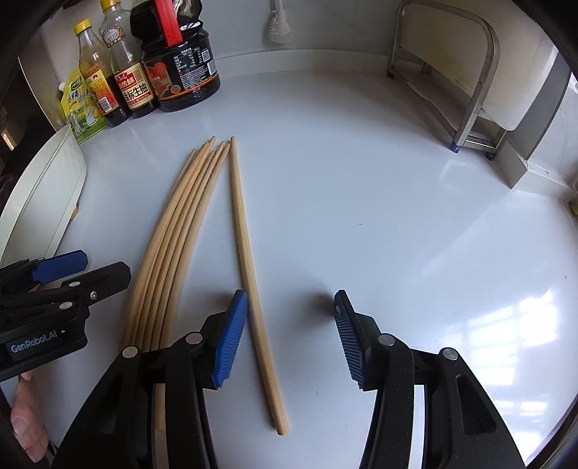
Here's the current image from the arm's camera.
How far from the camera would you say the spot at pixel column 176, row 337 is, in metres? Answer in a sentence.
From where the picture was taken, the spot at pixel column 176, row 337 is about 0.118m away.

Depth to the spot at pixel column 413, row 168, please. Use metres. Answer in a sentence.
The range from the camera to the spot at pixel column 413, row 168 is 0.171m.

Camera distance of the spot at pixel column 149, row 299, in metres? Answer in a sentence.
From the look of it, the spot at pixel column 149, row 299 is 0.125m from the camera.

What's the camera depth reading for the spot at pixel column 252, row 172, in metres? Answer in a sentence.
From where the picture was taken, the spot at pixel column 252, row 172 is about 0.174m away.

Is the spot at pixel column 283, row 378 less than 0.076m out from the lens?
no

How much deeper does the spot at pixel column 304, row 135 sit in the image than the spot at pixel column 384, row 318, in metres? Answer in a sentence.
The spot at pixel column 304, row 135 is farther from the camera than the spot at pixel column 384, row 318 by 0.075m.

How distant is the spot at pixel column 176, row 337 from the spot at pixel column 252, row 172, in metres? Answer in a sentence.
From the spot at pixel column 252, row 172 to the spot at pixel column 176, row 337 it is 0.137m.

